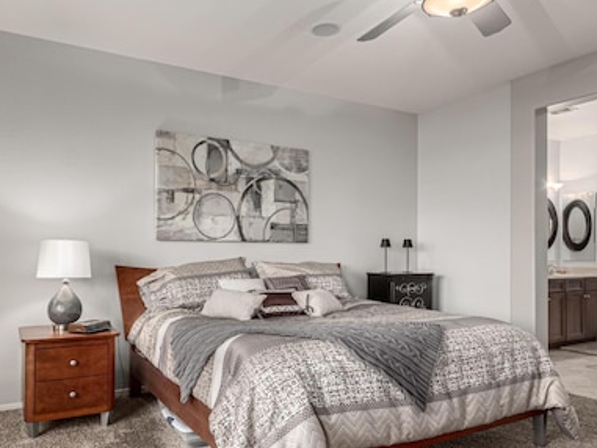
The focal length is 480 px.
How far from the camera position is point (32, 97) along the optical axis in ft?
11.2

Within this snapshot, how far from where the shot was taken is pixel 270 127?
4.58m

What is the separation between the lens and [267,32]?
3.50 meters

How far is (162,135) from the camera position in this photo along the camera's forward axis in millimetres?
3936

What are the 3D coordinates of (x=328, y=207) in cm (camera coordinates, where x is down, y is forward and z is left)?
(-16, 491, -28)

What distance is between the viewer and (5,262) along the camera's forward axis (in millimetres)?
3223

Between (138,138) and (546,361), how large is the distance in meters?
3.22

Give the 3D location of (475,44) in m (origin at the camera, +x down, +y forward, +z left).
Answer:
(-1.35, 3.89, -1.32)

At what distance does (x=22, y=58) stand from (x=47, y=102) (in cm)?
34

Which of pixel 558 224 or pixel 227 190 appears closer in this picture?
pixel 227 190

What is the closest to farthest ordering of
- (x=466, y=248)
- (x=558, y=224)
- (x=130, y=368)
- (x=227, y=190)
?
(x=130, y=368)
(x=227, y=190)
(x=466, y=248)
(x=558, y=224)

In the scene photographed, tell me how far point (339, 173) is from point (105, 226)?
2425mm

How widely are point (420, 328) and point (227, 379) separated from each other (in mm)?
1065

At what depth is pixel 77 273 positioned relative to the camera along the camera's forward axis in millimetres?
2984

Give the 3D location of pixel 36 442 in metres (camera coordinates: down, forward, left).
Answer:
(1.28, 2.61, 1.54)

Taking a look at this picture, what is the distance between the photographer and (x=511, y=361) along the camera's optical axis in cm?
258

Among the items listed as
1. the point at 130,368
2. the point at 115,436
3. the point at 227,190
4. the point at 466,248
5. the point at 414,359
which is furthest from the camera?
the point at 466,248

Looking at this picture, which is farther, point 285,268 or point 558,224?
point 558,224

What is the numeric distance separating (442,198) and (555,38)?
195 centimetres

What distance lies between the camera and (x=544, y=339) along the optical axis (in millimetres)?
4588

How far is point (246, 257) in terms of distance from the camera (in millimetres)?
4326

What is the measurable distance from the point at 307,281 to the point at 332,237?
3.46ft

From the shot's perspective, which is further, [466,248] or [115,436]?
[466,248]
